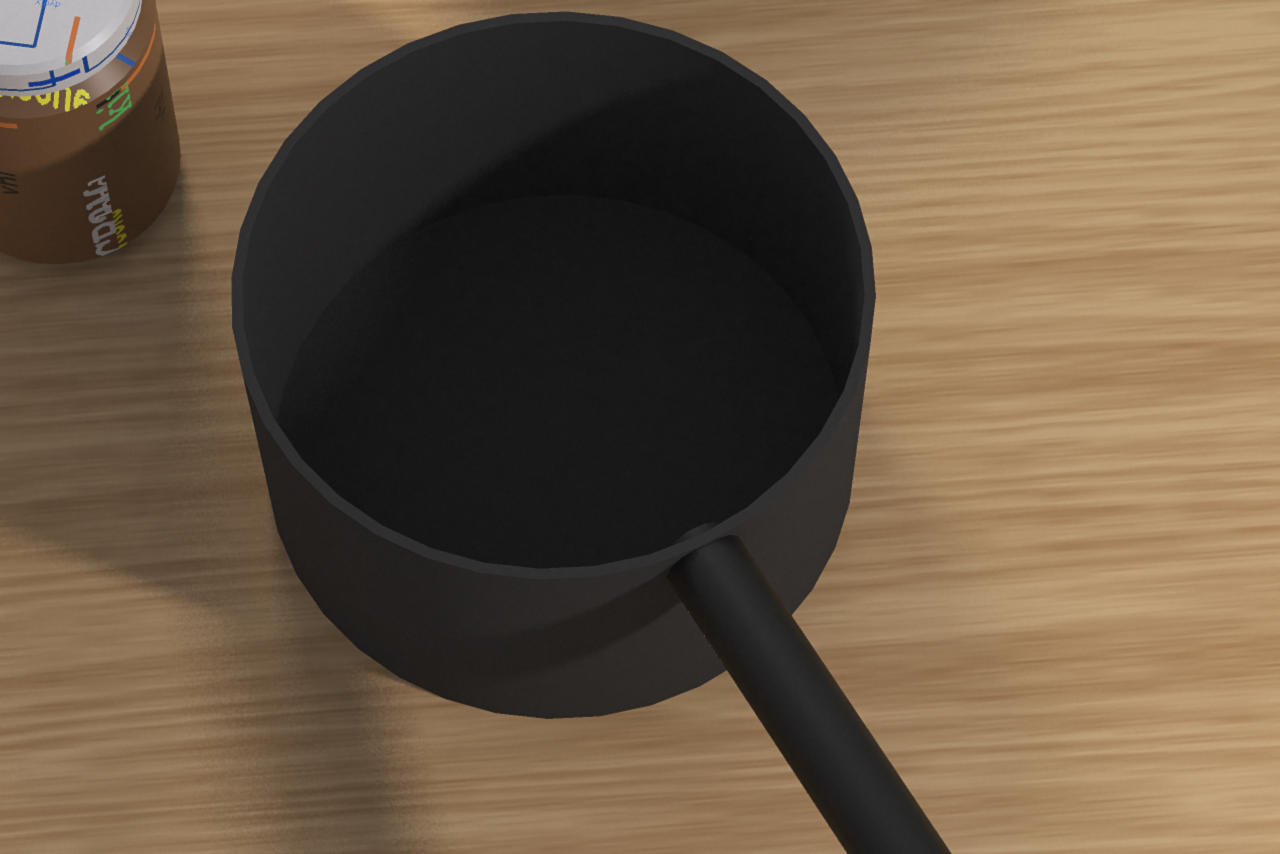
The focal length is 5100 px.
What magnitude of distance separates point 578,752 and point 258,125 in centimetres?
21.8

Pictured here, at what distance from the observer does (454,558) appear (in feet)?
4.294

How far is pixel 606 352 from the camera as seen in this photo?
56.62 inches

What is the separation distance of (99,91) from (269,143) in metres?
0.103

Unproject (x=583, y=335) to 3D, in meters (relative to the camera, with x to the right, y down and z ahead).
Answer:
(-0.016, -0.026, 1.441)

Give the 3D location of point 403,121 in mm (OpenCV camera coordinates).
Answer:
(-65, -84, 1404)

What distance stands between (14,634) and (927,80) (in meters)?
0.310

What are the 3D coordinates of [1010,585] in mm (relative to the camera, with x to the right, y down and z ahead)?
(102, 44, 1409)

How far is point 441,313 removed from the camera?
1.444 metres

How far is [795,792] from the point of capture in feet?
4.533

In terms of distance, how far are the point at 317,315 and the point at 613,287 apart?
0.276 ft

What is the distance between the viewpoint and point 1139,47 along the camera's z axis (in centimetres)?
148.7

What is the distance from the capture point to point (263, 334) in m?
1.389

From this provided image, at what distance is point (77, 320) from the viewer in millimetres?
1449

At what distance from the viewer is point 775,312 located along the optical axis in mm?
1444

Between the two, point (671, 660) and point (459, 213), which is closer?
point (671, 660)

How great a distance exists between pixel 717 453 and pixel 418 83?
0.134 metres

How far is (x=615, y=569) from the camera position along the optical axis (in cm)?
130.7

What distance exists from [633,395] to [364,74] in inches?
4.98
